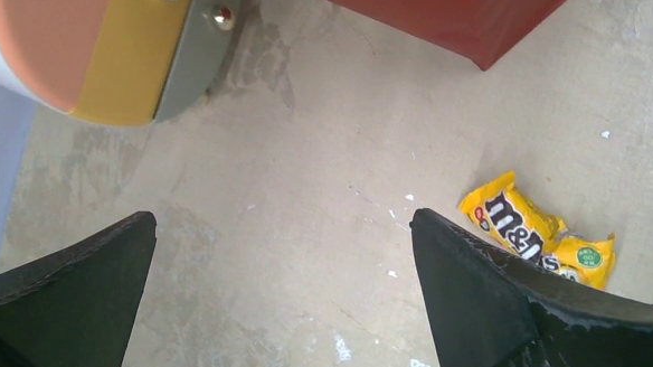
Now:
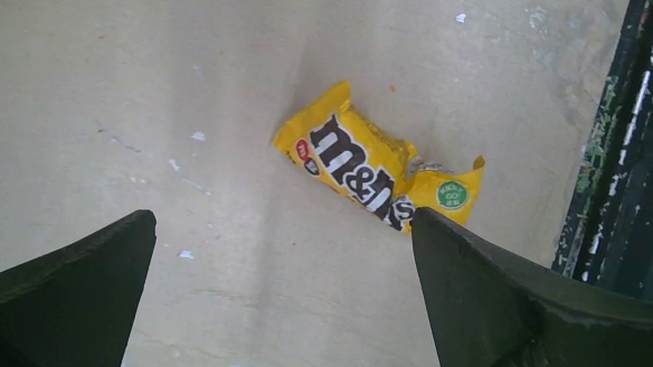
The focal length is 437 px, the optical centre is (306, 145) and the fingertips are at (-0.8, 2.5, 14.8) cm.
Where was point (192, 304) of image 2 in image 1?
[391, 309]
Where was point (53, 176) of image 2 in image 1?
[319, 211]
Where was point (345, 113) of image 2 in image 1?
[510, 191]
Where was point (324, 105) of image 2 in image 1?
[496, 185]
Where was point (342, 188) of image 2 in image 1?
[505, 241]
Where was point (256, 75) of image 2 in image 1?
[451, 162]
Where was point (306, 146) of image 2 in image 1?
[482, 210]
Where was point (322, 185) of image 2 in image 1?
[491, 238]
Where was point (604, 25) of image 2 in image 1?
out of view
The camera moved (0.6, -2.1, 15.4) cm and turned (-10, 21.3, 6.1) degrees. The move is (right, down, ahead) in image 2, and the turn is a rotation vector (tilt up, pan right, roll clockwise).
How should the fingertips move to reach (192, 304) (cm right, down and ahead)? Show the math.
In image 1: (391, 309)
Lens distortion: small
Corrected for the turn = (391, 309) rotated by (10, -21.3, -6.1) degrees = (239, 224)
Shift in y = 224 - 304 = -80 px
Pixels from centre = 224 - 145 = 79 px
Depth = (focal length · move down - pixels from centre · move ahead) / shift = (437 · (-2.1) - 79 · 15.4) / (-80) = (-917.7 - 1216.6) / (-80) = -2134.3 / (-80) = 26.7 cm
Right of the camera = (x - centre x) · depth / focal length = (192 - 306) · 26.7 / 437 = -7.0 cm
Down from the camera = (y - centre y) · depth / focal length = (304 - 145) · 26.7 / 437 = 9.7 cm
From the fingertips = (right, down, depth) - fingertips = (-7.0, 9.7, 26.7) - (-0.8, 2.5, 14.8) = (-6.2, 7.2, 11.9) cm
Would the fingertips close on that exact spot? no
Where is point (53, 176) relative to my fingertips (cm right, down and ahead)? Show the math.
In image 1: (319, 211)
Lens distortion: small
Corrected for the turn = (319, 211) rotated by (10, -21.3, -6.1) degrees = (154, 142)
Shift in x = 154 - 53 = 101 px
Pixels from centre = 154 - 306 = -152 px
Depth = (focal length · move right - pixels from centre · move ahead) / shift = (437 · 0.6 - (-152) · 15.4) / 101 = (262.2 - (-2340.8)) / 101 = 2603 / 101 = 25.8 cm
Right of the camera ≈ -15.2 cm
Down from the camera ≈ 1.8 cm
From the fingertips = (right, down, depth) - fingertips = (-15.2, 1.8, 25.8) - (-0.8, 2.5, 14.8) = (-14.4, -0.7, 11.0) cm
Would the fingertips close on that exact spot? no
